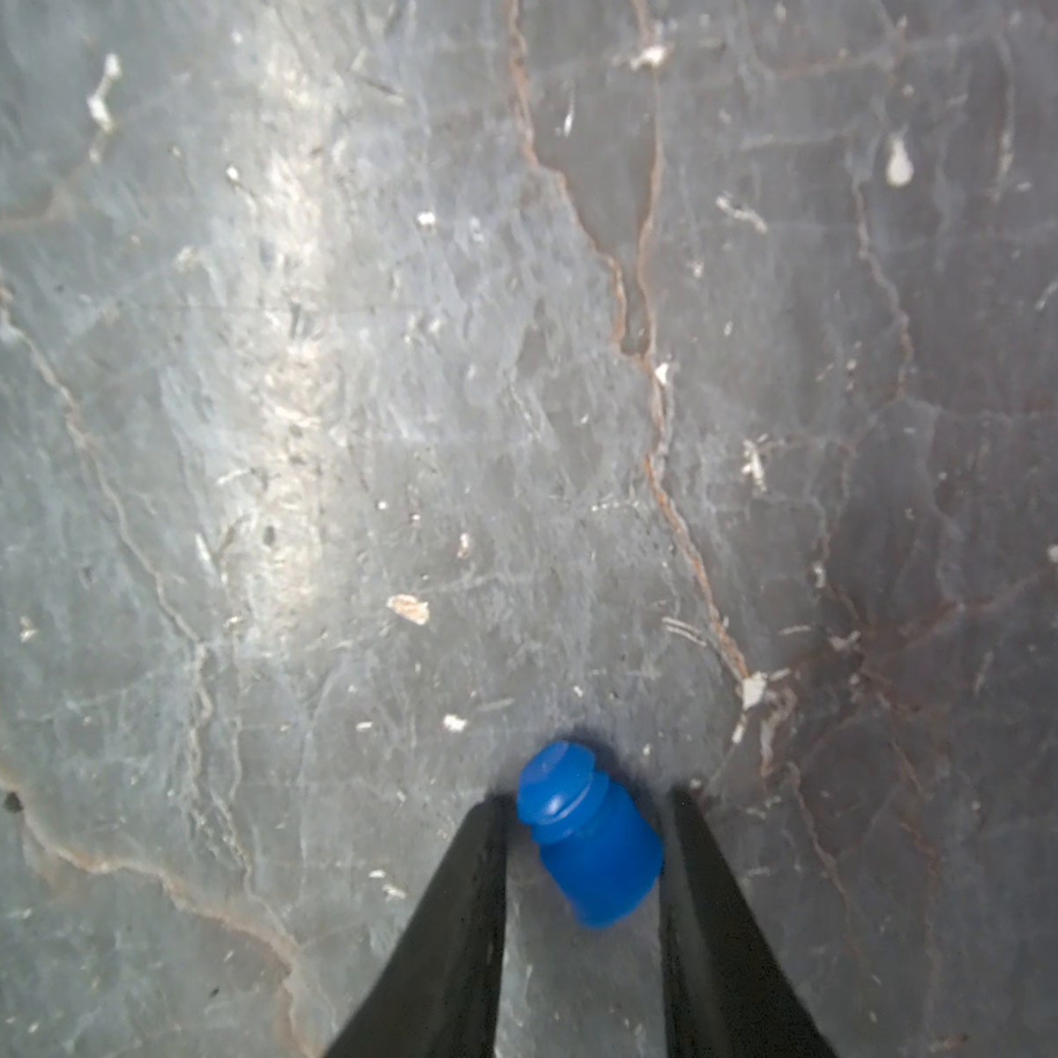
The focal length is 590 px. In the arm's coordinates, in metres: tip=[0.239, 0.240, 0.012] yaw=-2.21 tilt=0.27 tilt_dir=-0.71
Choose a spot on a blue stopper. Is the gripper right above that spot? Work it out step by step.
Blue stopper: at (591, 837)
Where the gripper would land: (574, 850)
Gap right in the picture ≈ 0.002 m
Gap up in the picture ≈ 0.008 m
Picture right, in the arm's axes = (cos(yaw), sin(yaw)) = (cos(-2.21), sin(-2.21)) = (-0.597, -0.803)
Picture up, in the arm's axes = (-sin(yaw), cos(yaw)) = (0.803, -0.597)
Move = gap right · picture right + gap up · picture up = 0.002 · (-0.597, -0.803) + 0.008 · (0.803, -0.597) = (0.005, -0.006) m
Target = tip + move = (0.239, 0.240) + (0.005, -0.006) = (0.244, 0.234) m
Length of the move = √(0.005² + (-0.006)²) = 0.008 m
Lined up (within 0.02 m)? 0.008 < 0.02, so yes
